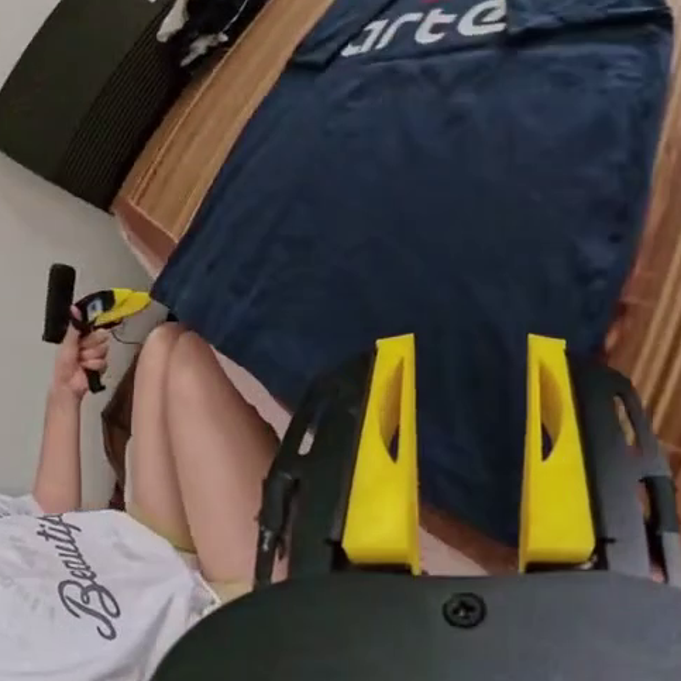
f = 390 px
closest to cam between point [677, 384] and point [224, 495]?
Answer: Point [677, 384]
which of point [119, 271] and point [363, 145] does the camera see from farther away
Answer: Point [119, 271]
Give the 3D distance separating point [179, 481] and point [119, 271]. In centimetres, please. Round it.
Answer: 140 centimetres
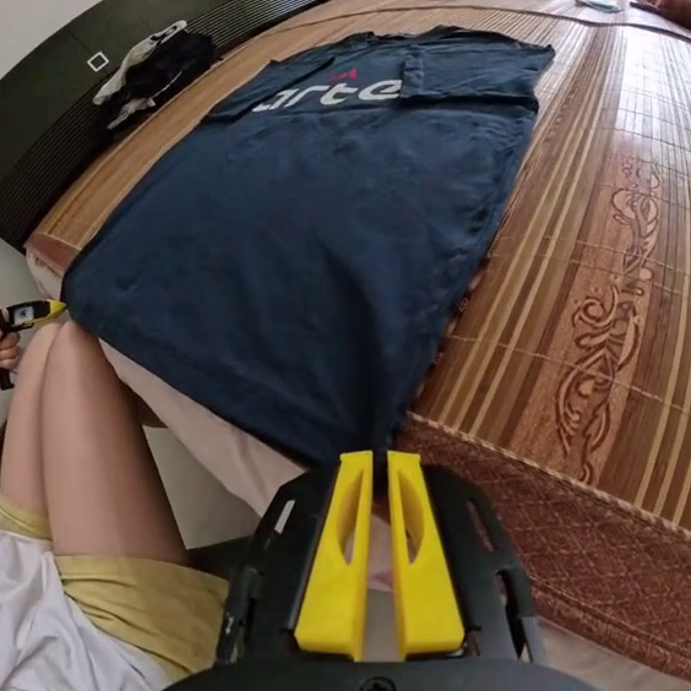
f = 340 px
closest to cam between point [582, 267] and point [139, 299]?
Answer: Point [582, 267]
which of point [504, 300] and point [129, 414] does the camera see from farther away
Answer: Point [129, 414]
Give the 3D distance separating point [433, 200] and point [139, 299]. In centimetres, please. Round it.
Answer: 38 centimetres
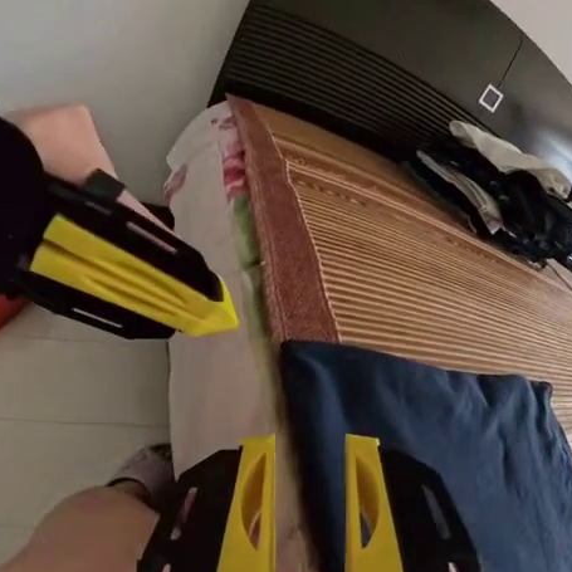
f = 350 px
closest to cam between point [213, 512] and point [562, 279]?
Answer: Point [213, 512]
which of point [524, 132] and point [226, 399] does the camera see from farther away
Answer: Point [524, 132]
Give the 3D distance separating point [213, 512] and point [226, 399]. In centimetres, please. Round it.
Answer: 23 centimetres
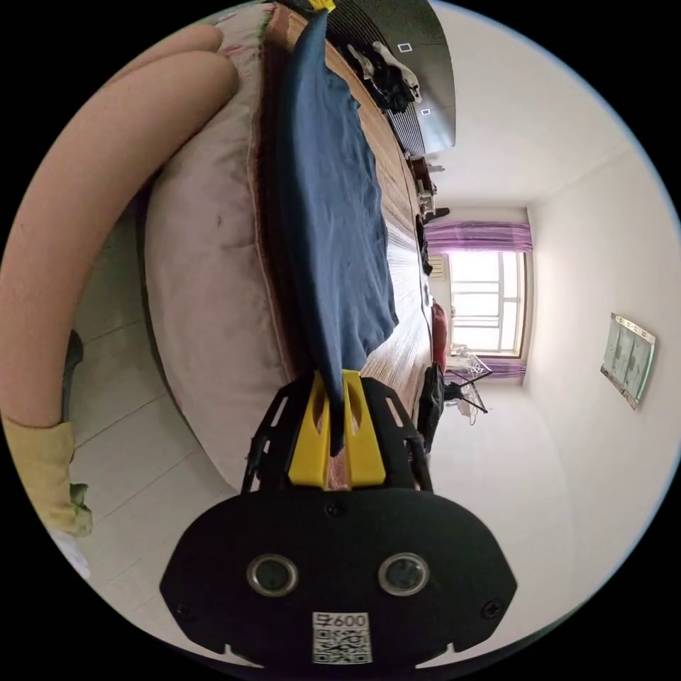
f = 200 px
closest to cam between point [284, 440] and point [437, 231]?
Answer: Point [284, 440]
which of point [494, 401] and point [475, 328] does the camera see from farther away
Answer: Point [475, 328]
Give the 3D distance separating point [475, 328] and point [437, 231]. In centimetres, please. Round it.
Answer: 250 centimetres
